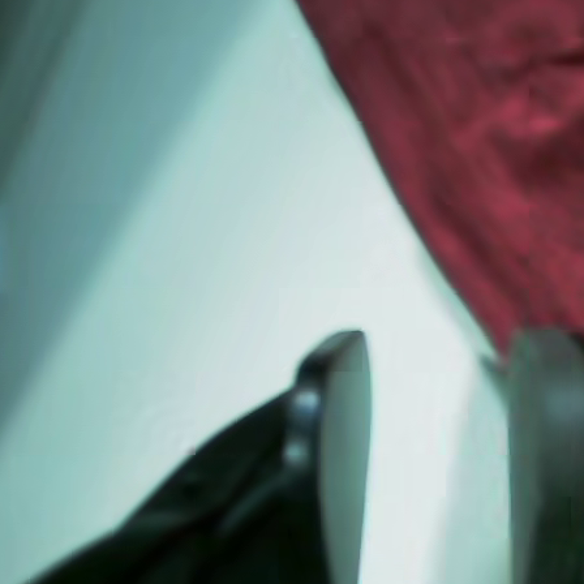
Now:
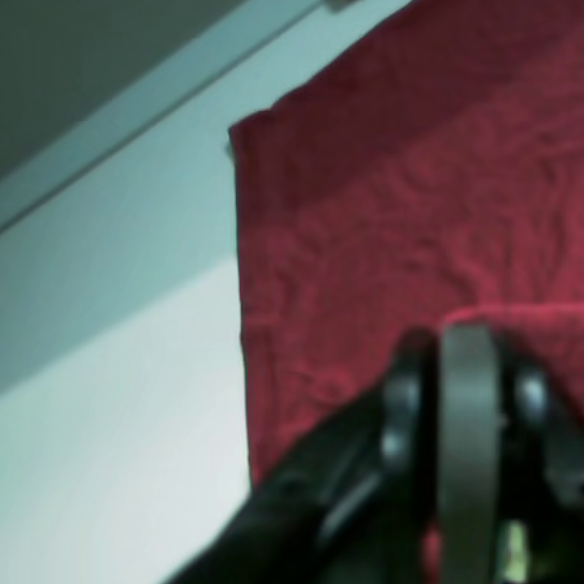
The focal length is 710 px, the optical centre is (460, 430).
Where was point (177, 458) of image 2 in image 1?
[296, 288]
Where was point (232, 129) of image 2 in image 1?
out of view
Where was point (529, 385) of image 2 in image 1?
on the gripper
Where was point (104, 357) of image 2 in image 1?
[153, 221]
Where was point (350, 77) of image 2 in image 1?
out of view
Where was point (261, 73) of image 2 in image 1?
out of view
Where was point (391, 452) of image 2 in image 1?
on the gripper
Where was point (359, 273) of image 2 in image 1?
out of view
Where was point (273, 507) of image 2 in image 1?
on the gripper
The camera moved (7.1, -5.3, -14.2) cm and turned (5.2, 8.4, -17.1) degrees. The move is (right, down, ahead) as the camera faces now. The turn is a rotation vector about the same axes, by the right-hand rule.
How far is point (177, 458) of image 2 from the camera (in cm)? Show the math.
Same point in image 1: (296, 288)
Lens distortion: small
Corrected for the turn = (296, 288) rotated by (-5.2, -8.4, 17.1) degrees = (229, 290)
Shift in y = 290 − 458 = -168 px
Pixels from centre = 290 − 430 = -140 px
Depth = (focal length × move down − pixels from centre × move ahead) ÷ shift = (710 × (-5.3) − (-140) × (-14.2)) ÷ (-168) = (-3763 − 1988) ÷ (-168) = -5751 ÷ (-168) = 34.2 cm
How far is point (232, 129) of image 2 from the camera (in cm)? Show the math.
Same point in image 1: out of view, so can't triangulate
Estimated depth ≈ 42.9 cm
